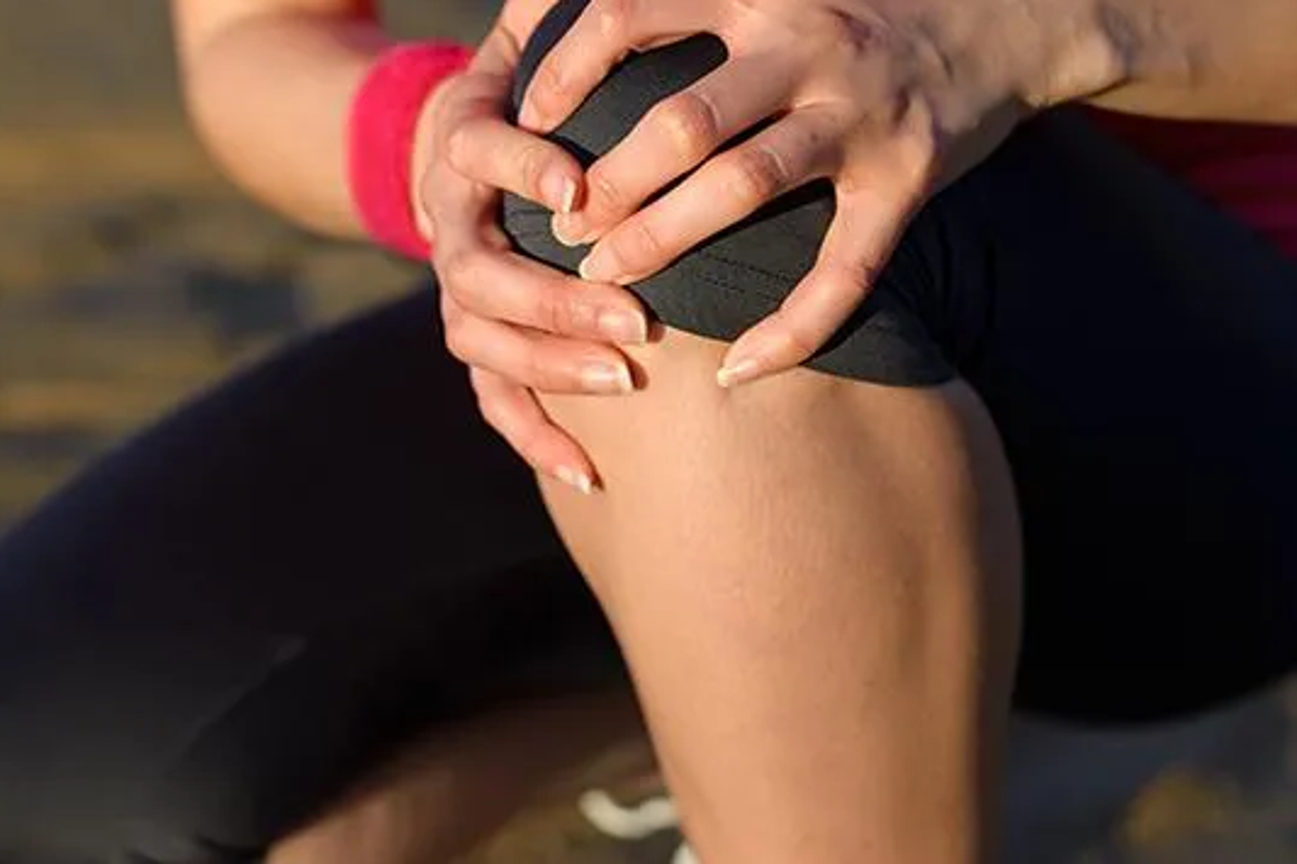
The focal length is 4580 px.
Q1. What distance is the pink wristband at 392,137 from the camera at in feet? A rough figure will do.
A1. 4 ft.

